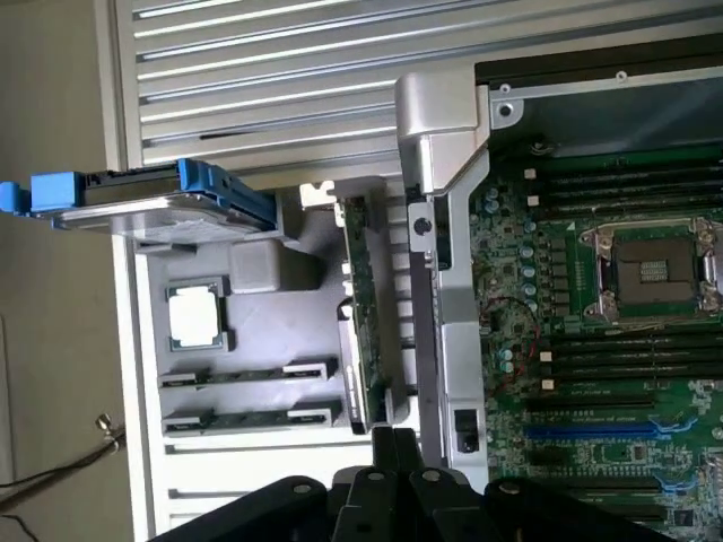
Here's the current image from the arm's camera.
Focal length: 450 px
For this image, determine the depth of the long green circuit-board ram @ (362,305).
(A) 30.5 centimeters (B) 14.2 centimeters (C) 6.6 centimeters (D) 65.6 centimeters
A
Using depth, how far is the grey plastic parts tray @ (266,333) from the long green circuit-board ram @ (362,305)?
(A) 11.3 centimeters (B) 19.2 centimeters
A
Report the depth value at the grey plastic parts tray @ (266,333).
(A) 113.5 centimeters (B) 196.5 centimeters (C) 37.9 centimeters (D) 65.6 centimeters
C
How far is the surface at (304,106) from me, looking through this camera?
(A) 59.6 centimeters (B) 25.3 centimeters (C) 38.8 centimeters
C
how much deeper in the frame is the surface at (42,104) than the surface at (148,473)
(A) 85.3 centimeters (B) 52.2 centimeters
A
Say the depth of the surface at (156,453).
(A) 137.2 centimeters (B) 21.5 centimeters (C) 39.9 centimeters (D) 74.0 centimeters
C
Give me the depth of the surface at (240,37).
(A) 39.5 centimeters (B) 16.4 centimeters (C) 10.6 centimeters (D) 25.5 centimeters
A
